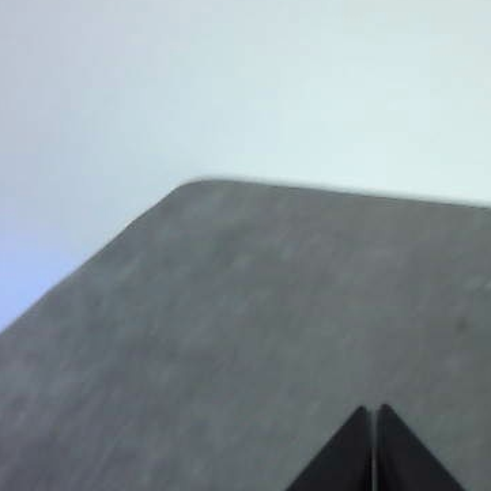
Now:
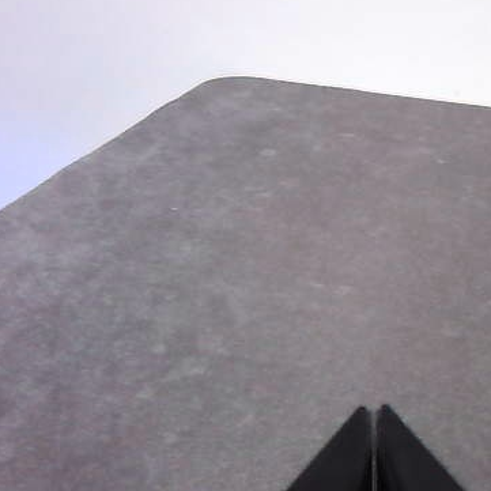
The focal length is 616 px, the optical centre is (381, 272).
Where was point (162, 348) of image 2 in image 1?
[149, 479]
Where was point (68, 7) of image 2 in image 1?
[49, 119]
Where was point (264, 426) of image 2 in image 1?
out of view
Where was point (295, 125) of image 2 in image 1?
[267, 230]
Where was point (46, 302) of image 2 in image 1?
[41, 436]
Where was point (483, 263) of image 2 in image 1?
[440, 371]
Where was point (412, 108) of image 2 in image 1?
[375, 206]
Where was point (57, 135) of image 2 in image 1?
[36, 233]
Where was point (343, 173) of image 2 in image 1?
[312, 281]
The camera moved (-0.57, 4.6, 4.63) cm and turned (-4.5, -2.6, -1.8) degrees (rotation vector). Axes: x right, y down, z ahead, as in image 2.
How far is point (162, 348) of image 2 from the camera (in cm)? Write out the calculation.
Match in image 1: (149, 479)
Lens distortion: small
With the camera's turn undone = (149, 479) rotated by (4.5, 2.6, 1.8) degrees = (180, 417)
Shift in y = 417 - 348 = 69 px
Pixels from centre = 417 - 272 = 145 px
Depth = (focal length × move down - pixels from centre × move ahead) / shift = (616 × 4.6 - 145 × 4.63) / 69 = (2833.6 - 671.35) / 69 = 2162.25 / 69 = 31.3 cm
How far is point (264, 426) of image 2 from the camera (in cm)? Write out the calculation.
Match in image 1: out of view, so can't triangulate
Estimated depth ≈ 28.1 cm
